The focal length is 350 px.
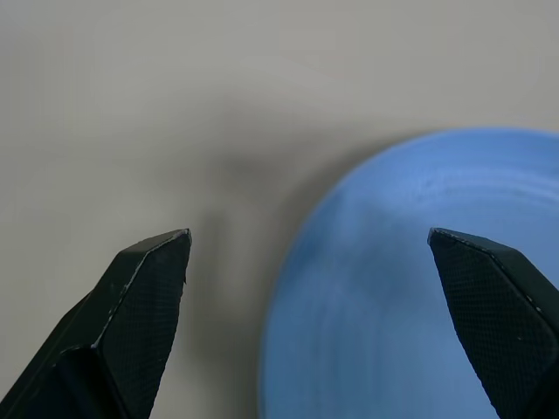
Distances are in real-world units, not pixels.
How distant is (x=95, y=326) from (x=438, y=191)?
126 mm

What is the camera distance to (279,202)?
0.14 meters

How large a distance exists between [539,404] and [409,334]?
5.2 cm

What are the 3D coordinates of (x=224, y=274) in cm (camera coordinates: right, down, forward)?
(-1.9, 2.3, 12.2)

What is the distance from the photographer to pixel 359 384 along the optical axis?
10.9 centimetres

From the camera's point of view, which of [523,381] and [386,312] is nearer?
[523,381]

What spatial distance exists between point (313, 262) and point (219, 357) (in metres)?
0.04

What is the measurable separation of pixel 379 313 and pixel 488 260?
0.05 meters

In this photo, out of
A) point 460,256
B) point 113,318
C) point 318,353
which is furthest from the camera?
point 318,353

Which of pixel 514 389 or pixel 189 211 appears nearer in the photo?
pixel 514 389

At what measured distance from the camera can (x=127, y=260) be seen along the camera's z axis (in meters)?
0.07

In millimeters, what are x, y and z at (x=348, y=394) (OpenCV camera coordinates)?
(22, 59, 108)

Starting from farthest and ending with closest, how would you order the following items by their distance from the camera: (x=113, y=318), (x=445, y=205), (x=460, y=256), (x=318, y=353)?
(x=445, y=205) → (x=318, y=353) → (x=460, y=256) → (x=113, y=318)

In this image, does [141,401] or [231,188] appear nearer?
[141,401]

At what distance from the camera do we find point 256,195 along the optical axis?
0.14 meters

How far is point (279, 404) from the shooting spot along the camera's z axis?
0.339 ft

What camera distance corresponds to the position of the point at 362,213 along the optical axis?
126mm

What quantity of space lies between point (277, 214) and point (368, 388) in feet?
0.23

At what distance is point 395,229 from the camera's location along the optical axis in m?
0.13

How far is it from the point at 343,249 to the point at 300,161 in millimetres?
45

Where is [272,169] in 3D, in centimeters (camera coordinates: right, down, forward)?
(-0.3, -1.6, 14.6)

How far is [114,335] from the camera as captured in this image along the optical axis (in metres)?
0.06

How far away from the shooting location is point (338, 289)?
0.391 feet
